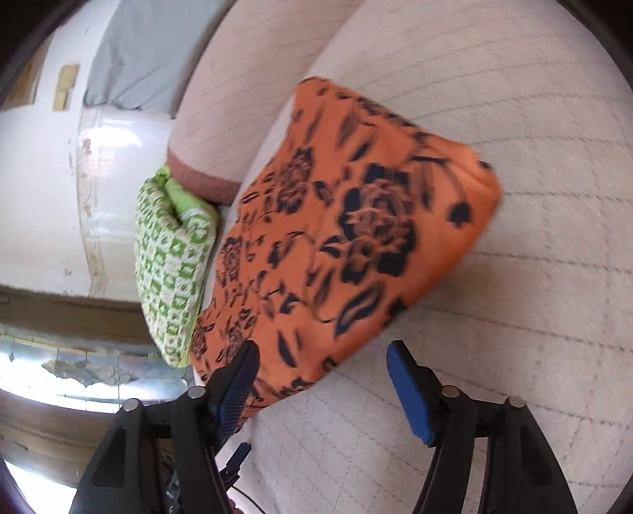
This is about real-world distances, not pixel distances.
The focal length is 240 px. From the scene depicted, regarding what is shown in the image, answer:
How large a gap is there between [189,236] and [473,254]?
1.651ft

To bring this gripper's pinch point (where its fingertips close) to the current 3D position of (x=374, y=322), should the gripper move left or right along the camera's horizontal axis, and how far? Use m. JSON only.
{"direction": "right", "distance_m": 0.028}

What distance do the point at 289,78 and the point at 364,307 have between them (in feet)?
1.428

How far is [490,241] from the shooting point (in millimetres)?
104

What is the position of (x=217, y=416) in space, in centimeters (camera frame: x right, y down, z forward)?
(-3.4, 4.6, 6.6)

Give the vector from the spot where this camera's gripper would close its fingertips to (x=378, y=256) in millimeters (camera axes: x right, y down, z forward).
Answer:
(30, -48, -1)

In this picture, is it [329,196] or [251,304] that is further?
[251,304]

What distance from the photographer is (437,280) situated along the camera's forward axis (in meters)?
0.107

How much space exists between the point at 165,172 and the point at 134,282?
768 mm

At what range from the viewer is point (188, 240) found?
45.8cm

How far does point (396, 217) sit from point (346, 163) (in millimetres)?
62

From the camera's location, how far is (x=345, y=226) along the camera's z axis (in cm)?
15.3

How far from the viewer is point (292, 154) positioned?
0.230 m

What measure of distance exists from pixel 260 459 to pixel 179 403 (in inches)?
12.61

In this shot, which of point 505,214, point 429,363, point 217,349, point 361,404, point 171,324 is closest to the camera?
point 505,214

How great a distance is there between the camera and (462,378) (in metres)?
0.107

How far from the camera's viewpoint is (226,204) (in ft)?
1.797

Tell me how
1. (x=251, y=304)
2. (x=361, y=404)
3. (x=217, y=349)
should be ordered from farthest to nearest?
(x=217, y=349), (x=251, y=304), (x=361, y=404)

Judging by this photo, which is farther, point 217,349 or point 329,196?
point 217,349

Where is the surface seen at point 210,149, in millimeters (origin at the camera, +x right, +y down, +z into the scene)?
(-231, -269, 421)

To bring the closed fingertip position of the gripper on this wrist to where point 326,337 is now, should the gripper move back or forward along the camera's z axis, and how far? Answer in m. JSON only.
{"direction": "forward", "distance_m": 0.026}

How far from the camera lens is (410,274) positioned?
111 millimetres

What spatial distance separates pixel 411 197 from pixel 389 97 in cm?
13.3

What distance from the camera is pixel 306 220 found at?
19.2 centimetres

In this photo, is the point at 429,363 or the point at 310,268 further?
the point at 310,268

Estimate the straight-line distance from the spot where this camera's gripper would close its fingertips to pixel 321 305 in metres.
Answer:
0.036

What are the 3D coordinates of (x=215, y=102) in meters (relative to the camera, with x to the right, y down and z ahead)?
(-0.204, -0.339, 0.350)
